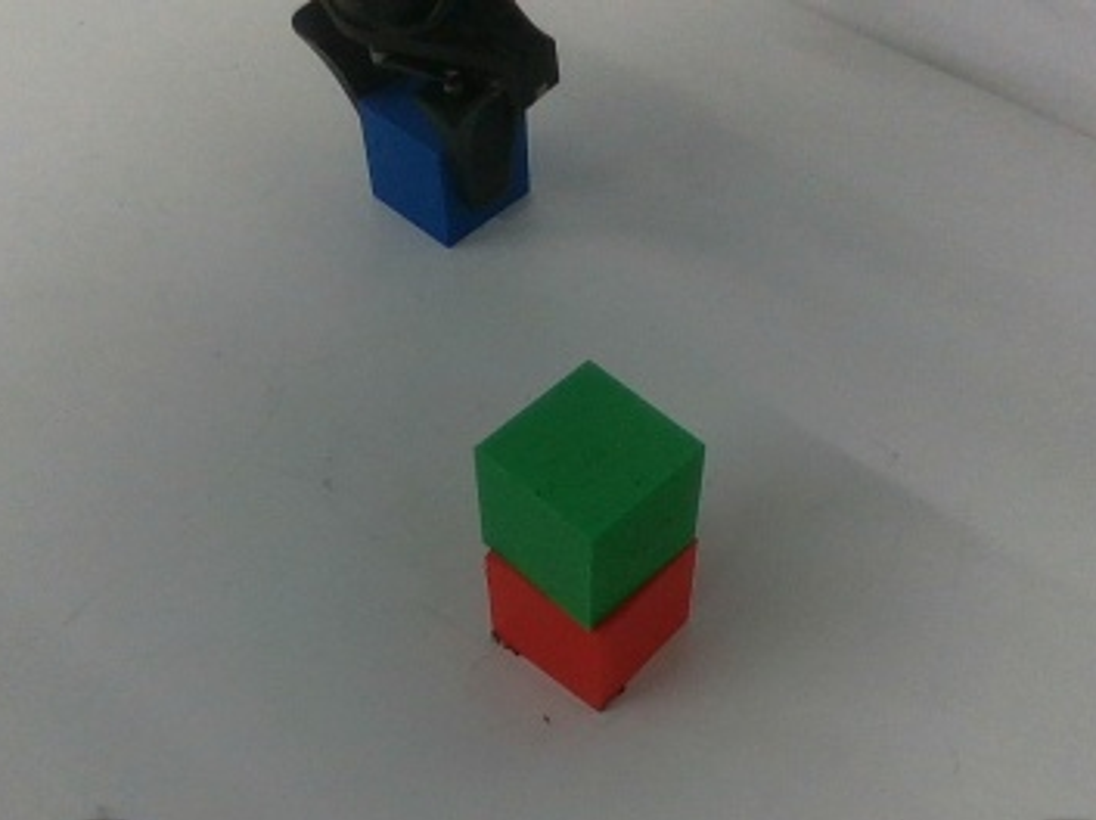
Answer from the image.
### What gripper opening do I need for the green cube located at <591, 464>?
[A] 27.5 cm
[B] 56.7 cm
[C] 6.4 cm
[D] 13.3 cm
C

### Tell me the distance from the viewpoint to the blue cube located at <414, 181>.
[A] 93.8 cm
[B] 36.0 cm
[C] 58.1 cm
C

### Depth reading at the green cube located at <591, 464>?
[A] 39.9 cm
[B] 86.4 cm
A

